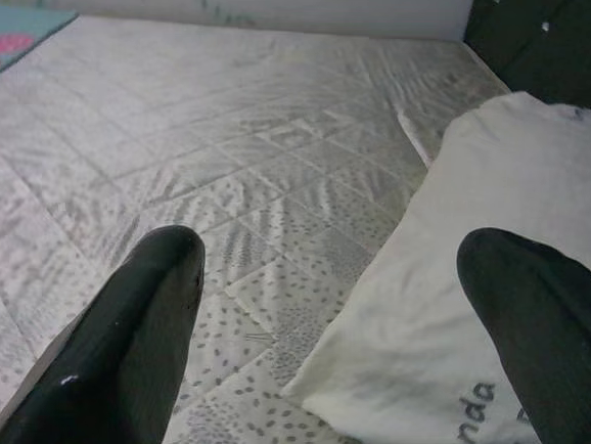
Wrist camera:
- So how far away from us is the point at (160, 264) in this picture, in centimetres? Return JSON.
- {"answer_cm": 8.0}
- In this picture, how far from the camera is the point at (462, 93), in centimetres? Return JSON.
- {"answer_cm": 99.5}
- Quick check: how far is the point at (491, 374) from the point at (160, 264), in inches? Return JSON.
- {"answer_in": 12.8}
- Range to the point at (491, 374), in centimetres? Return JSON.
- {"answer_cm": 32.6}
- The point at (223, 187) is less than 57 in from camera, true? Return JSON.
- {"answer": true}
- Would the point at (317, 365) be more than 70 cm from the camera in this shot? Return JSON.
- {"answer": false}
